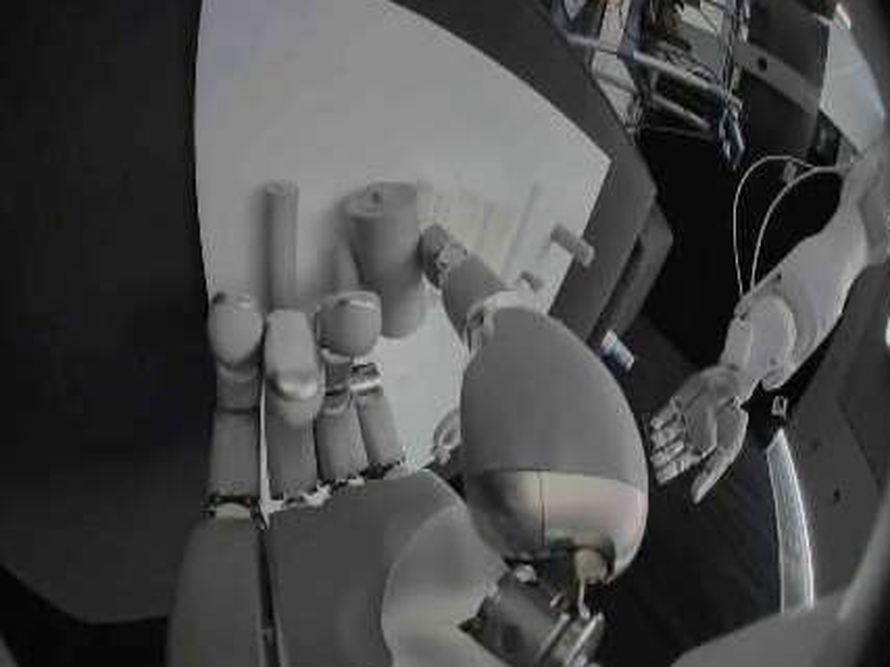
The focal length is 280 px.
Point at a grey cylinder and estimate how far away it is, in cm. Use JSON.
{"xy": [384, 219], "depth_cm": 11.6}
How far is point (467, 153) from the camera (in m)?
0.155
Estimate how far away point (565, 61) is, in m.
0.160
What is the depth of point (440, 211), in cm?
15.3
